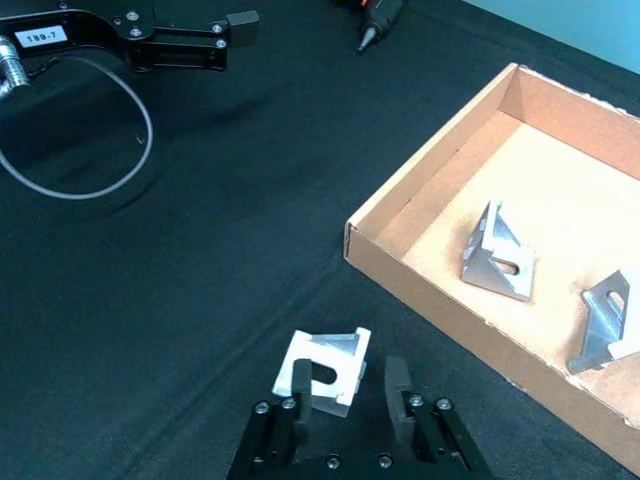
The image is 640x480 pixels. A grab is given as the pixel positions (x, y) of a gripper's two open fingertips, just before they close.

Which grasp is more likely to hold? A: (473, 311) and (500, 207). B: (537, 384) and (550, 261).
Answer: A

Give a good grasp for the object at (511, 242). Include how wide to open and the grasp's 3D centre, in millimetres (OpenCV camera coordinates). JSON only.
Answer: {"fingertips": [[480, 210], [503, 309]], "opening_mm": 68, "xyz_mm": [103, 9, 234]}

